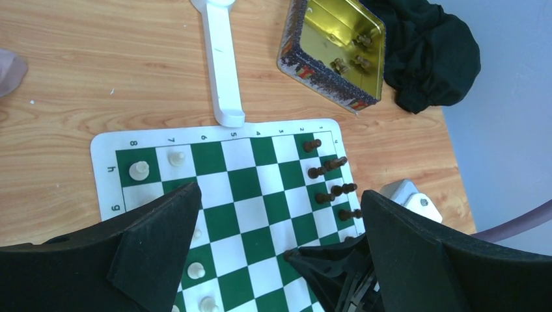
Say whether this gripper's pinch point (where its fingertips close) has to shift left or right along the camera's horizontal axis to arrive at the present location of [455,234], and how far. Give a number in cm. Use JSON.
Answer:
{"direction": "right", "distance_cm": 5.5}

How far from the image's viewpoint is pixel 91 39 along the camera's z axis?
11.20 inches

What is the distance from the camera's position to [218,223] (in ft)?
1.02

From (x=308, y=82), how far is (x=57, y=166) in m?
0.32

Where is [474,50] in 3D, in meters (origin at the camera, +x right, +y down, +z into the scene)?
(0.370, -0.207, 0.530)

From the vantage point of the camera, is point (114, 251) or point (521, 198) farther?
point (521, 198)

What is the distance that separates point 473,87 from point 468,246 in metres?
0.73

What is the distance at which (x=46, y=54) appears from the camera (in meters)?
0.26

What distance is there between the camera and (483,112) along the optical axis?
63.8 centimetres

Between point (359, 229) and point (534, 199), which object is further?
point (534, 199)

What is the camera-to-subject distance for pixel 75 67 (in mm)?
271

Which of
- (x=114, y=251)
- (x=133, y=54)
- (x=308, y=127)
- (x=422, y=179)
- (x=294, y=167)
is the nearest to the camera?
(x=114, y=251)

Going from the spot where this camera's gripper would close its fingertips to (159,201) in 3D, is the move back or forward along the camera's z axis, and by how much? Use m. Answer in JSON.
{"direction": "back", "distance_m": 0.035}

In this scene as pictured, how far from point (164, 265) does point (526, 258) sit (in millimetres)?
110

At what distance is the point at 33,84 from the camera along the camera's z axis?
0.25 metres

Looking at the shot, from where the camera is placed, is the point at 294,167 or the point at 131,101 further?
the point at 294,167

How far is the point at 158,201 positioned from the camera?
0.11 metres

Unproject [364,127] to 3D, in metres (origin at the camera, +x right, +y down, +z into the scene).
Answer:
(0.145, -0.054, 0.490)

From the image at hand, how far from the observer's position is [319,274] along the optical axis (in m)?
0.28

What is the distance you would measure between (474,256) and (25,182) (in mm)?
308

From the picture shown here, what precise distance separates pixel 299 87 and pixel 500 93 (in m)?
0.49

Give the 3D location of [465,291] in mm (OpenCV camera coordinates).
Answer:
(42, 31, 64)

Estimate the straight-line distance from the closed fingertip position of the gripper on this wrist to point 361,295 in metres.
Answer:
0.14

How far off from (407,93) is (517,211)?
1.203 ft

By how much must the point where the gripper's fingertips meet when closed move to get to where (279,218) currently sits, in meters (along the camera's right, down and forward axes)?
(-0.001, 0.056, 0.207)

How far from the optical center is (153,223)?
3.80 inches

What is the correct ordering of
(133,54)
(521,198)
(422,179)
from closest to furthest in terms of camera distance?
(133,54)
(422,179)
(521,198)
